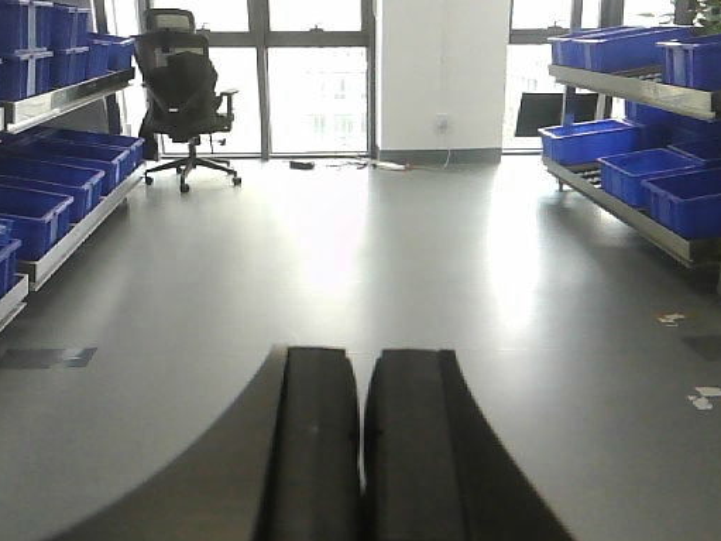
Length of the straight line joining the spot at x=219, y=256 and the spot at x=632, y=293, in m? around 1.659 metres
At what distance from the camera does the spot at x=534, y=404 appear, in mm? around 1944 millimetres
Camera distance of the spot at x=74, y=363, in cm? around 200.0 centimetres
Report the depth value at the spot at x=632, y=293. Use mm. around 2705 millimetres
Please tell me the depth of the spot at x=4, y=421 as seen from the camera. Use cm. around 168.8 centimetres
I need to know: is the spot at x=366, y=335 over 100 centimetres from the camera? yep
